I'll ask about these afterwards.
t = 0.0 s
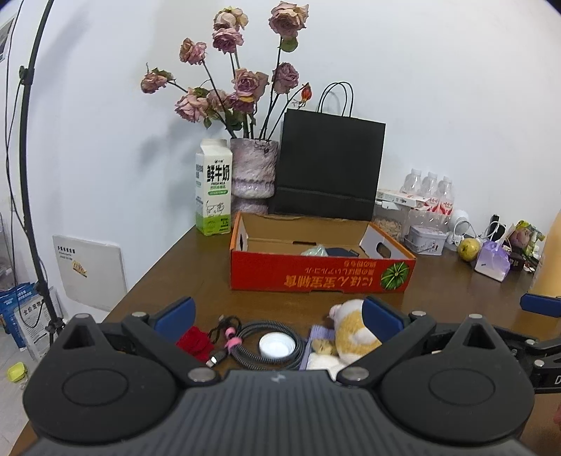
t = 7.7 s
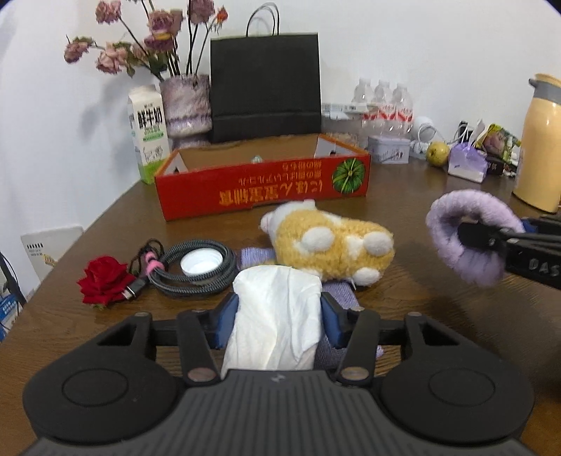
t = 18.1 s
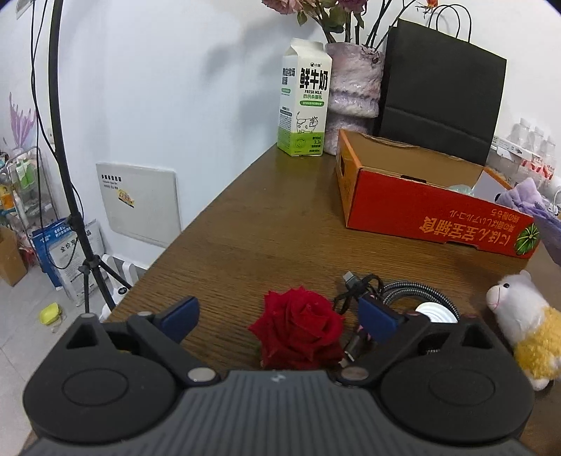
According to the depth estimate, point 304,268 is 227 millimetres from the camera.
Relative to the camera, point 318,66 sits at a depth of 399 millimetres.
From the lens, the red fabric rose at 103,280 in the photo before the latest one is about 201 millimetres away.
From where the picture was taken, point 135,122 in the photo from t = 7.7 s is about 475 millimetres away.
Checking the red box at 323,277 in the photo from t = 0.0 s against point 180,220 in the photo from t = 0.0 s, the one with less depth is the red box at 323,277 in the photo from t = 0.0 s.
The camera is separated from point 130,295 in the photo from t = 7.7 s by 208 millimetres.
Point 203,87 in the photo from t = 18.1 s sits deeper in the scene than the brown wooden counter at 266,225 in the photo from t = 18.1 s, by 332 millimetres.
